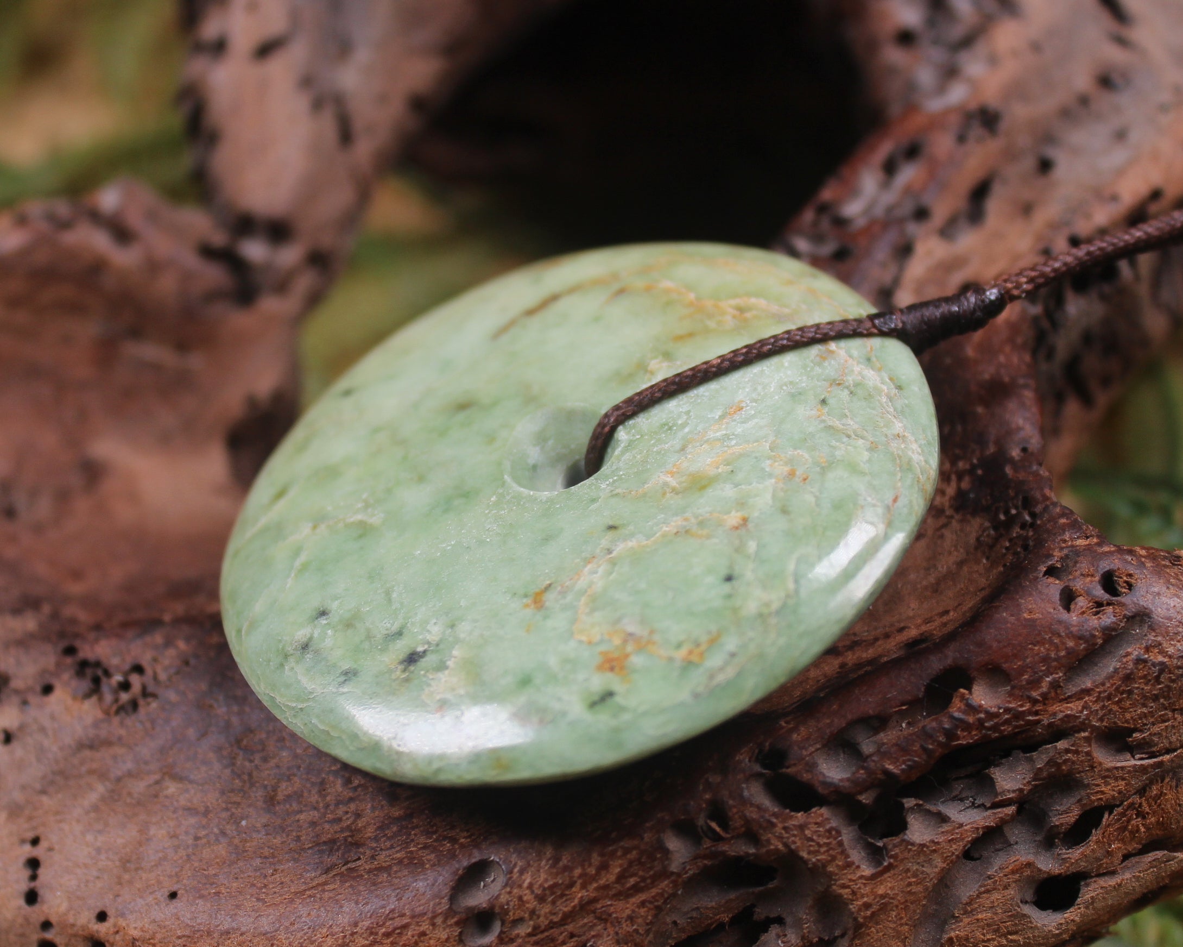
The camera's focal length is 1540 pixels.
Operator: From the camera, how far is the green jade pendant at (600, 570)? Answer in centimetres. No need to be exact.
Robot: about 9 centimetres
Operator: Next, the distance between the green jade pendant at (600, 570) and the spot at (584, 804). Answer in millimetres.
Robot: about 17 millimetres
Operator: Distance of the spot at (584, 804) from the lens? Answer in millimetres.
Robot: about 98 millimetres
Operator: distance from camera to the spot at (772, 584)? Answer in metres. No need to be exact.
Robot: about 0.09 metres
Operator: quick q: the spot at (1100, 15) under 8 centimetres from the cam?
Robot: no
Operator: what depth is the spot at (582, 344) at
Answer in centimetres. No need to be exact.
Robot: about 10 centimetres
